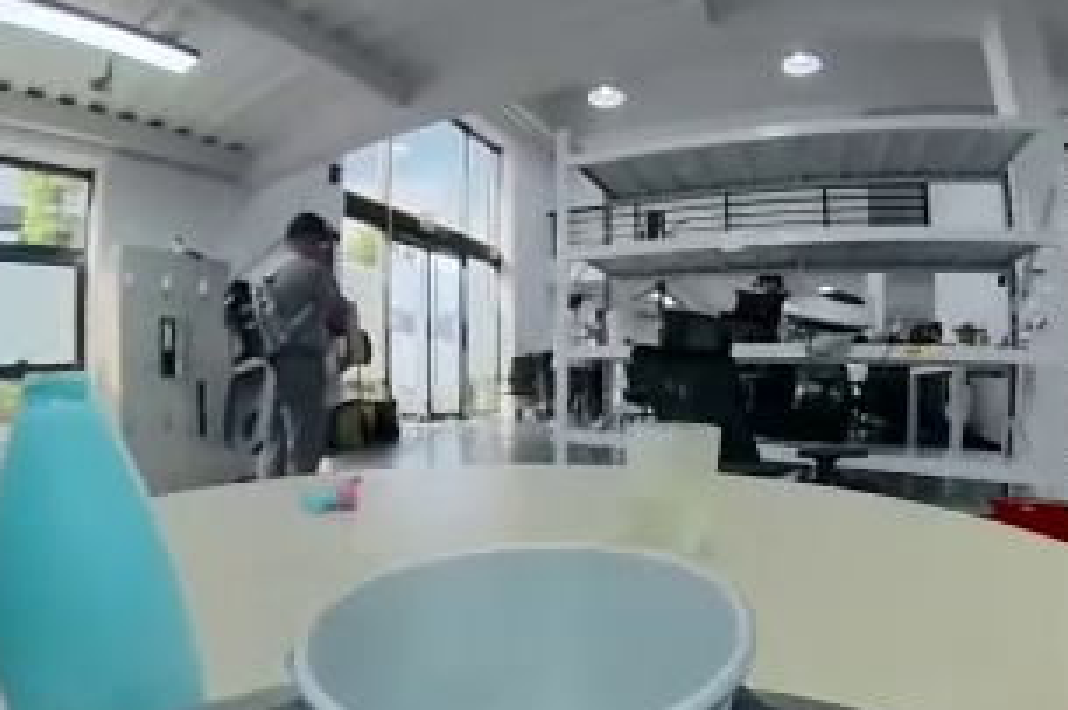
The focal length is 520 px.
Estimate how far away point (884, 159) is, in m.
1.822
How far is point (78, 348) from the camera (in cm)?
327.0
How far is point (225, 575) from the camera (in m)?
0.336
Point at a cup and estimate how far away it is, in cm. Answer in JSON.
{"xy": [670, 463], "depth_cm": 39.0}
